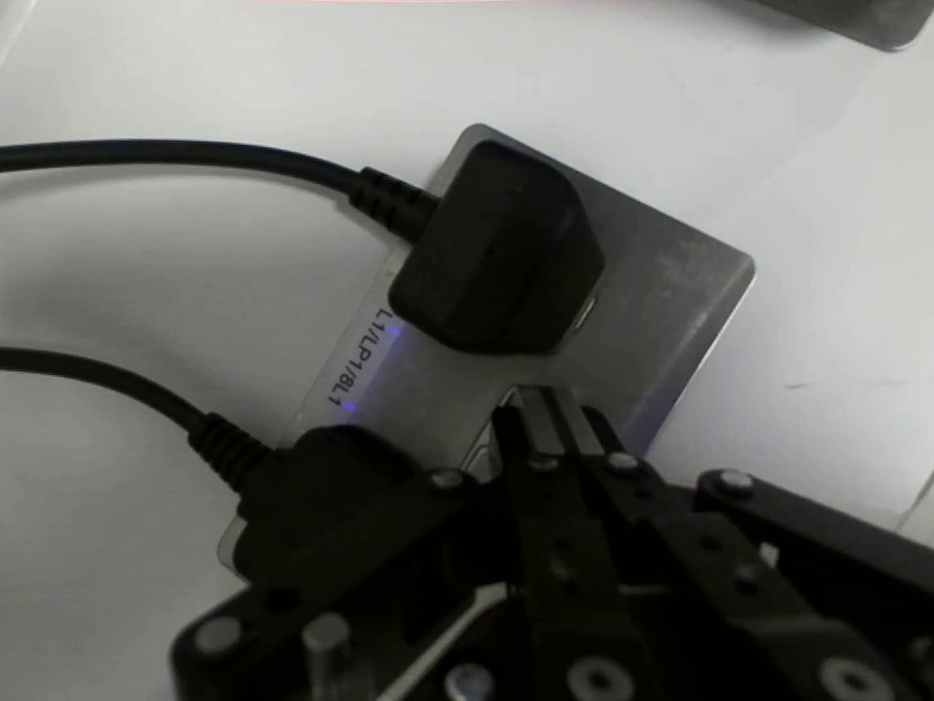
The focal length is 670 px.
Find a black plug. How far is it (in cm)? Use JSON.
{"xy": [497, 278], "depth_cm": 15.6}
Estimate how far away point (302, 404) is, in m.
0.194
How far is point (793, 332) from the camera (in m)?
0.164
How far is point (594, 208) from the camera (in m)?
0.175
